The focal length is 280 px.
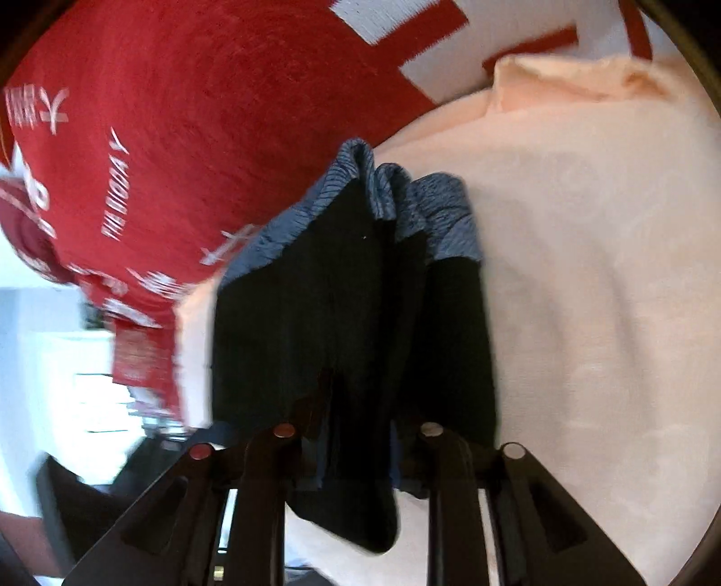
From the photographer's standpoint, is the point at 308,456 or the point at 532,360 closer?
the point at 308,456

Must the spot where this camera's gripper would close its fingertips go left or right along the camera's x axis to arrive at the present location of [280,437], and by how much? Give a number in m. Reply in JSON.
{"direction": "left", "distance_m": 0.024}

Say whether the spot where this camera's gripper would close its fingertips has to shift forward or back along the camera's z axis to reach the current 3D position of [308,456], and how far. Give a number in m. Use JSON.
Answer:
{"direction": "back", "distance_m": 0.059}

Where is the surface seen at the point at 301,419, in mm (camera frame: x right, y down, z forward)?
(-19, 37, 84)

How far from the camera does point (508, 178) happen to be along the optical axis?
137mm

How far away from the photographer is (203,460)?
0.195 ft

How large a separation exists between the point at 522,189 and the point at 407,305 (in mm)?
102

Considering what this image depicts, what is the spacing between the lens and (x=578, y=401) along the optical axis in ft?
0.33

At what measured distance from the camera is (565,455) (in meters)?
0.10

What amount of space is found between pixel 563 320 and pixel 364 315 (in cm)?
10.0

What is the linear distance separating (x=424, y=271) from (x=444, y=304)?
1.6 cm

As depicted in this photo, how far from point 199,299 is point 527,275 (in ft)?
2.22

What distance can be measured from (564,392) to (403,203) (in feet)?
0.40

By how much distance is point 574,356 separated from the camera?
10.6cm

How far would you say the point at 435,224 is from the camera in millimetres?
121

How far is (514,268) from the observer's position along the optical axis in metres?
0.14

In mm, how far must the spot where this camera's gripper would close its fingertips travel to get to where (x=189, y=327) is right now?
725

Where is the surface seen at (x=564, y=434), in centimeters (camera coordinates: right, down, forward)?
(10.3, 6.5, 10.1)

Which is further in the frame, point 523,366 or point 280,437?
point 523,366

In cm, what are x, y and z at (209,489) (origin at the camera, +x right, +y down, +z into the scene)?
(-3.8, 4.7, 5.2)

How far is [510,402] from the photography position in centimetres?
12.7

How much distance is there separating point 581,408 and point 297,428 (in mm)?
130

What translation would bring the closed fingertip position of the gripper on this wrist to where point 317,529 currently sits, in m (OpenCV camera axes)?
(-0.048, 0.214, 0.105)

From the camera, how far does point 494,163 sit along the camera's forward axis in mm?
142
